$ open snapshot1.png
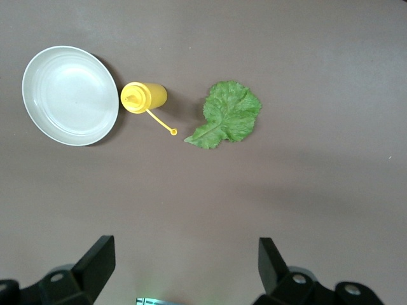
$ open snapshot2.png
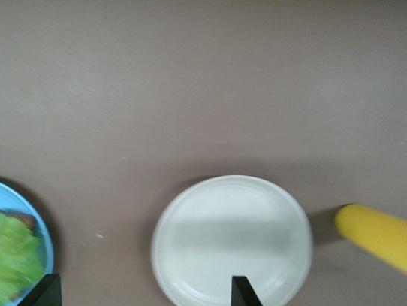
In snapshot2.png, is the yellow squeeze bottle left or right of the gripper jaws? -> Right
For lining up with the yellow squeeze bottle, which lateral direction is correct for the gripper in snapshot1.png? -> Left
